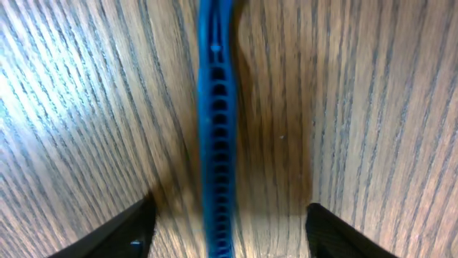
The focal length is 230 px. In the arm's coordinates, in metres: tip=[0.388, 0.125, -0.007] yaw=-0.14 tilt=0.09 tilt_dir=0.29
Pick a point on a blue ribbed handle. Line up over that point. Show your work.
Blue ribbed handle: pixel (216, 143)
Going straight down, the gripper lands at: (227, 212)
Error right in the picture ≈ -0.004 m
Error up in the picture ≈ 0.032 m
Picture right, in the arm's axes = (cos(yaw), sin(yaw)) = (cos(-0.14), sin(-0.14)) = (0.990, -0.140)
Picture up, in the arm's axes = (-sin(yaw), cos(yaw)) = (0.140, 0.990)
Move = error right × picture right + error up × picture up = -0.004 × (0.990, -0.140) + 0.032 × (0.140, 0.990) = (0.001, 0.032) m
Target = tip + move = (0.388, 0.125) + (0.001, 0.032) = (0.389, 0.157) m
Length of the move = √(0.001² + 0.032²) = 0.032 m
Lined up before the move (within 0.02 m)? 0.032 ≥ 0.02, so no
